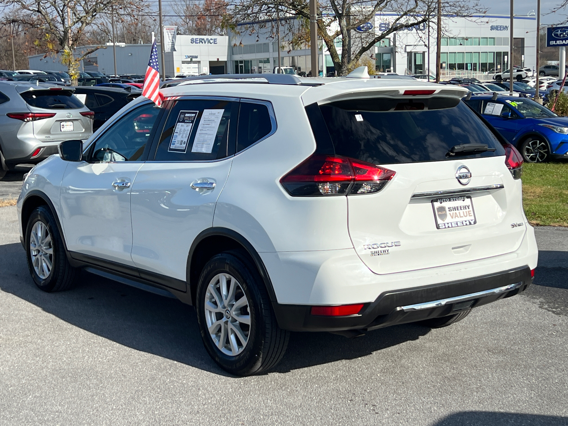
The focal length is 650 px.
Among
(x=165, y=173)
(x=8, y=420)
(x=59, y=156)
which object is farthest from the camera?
(x=59, y=156)

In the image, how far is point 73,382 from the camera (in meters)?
4.06

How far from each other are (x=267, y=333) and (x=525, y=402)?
60.2 inches

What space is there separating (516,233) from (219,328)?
2.01 metres

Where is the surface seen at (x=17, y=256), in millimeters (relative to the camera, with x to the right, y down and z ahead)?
(-3071, 497, 7480)

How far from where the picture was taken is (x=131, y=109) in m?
5.21

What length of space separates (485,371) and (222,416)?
5.70ft

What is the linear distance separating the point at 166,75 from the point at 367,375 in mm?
72378

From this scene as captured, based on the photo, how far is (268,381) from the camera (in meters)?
4.07

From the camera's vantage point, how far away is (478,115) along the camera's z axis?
4.45 m

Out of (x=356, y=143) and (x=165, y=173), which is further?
(x=165, y=173)

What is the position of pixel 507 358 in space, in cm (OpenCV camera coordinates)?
(150, 98, 438)

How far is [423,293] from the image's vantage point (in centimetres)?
369

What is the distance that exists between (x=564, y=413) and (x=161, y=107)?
337 cm

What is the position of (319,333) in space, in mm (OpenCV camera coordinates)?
(268, 918, 4930)

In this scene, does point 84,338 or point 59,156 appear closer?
point 84,338

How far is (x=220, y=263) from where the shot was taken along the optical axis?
4059 mm

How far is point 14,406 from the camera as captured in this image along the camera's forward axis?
375cm

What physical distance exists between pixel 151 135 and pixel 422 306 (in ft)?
7.90

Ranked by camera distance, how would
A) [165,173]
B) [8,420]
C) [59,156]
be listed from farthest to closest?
[59,156] → [165,173] → [8,420]

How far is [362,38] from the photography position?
20266 millimetres

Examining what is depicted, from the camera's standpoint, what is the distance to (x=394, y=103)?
3.95 metres

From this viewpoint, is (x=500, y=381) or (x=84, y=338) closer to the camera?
(x=500, y=381)
